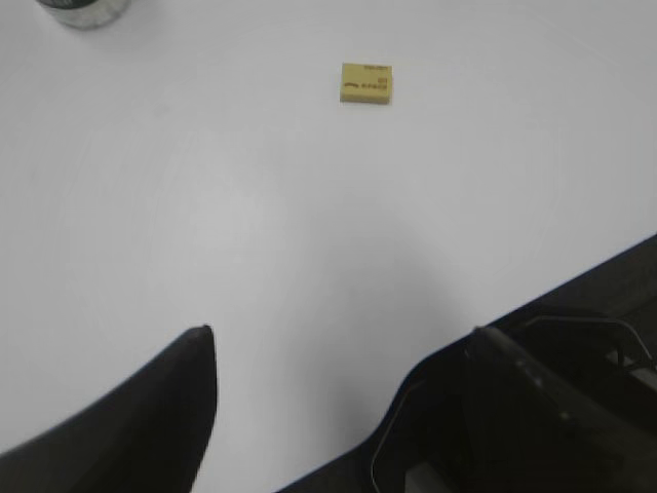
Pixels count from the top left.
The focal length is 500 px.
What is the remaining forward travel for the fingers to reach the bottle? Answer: 10 inches
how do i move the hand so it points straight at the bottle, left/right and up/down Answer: left 6 inches; up 3 inches
